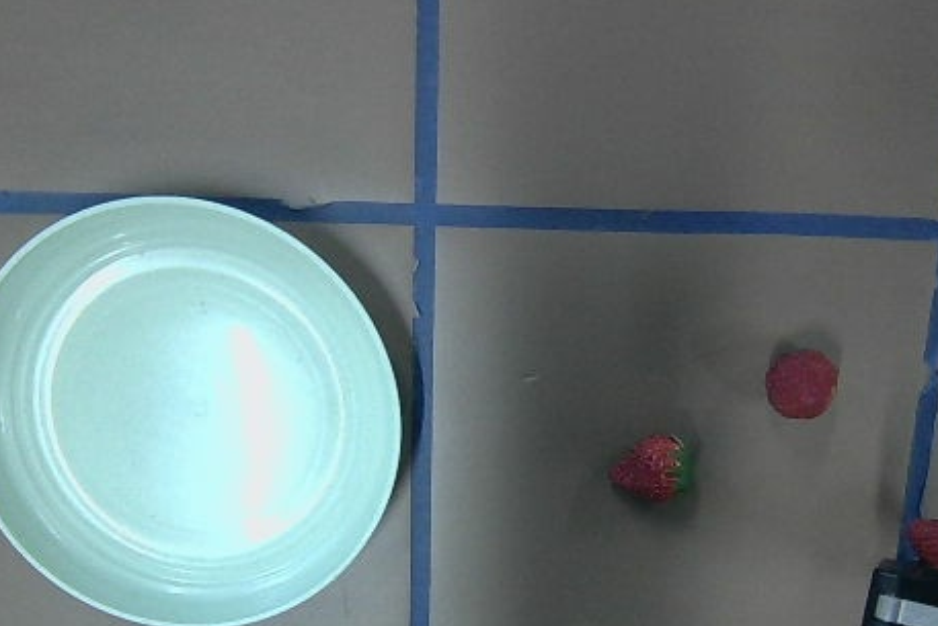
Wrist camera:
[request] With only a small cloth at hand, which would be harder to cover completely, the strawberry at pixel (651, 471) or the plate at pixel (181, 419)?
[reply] the plate
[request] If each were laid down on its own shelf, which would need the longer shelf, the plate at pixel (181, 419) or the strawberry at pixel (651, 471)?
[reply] the plate
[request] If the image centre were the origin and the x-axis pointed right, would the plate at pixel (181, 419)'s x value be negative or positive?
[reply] negative
